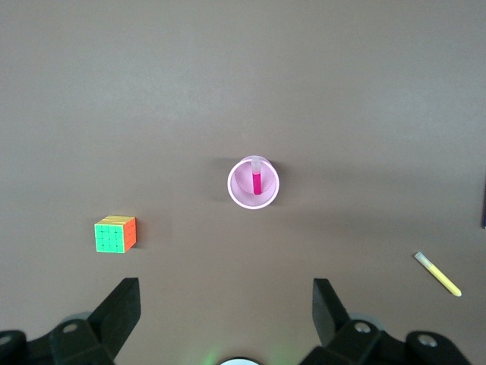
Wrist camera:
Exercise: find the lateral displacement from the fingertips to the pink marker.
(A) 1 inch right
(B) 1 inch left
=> (A) 1 inch right
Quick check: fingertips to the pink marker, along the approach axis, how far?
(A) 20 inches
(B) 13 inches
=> (B) 13 inches
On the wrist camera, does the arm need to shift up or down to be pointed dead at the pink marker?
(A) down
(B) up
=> (B) up
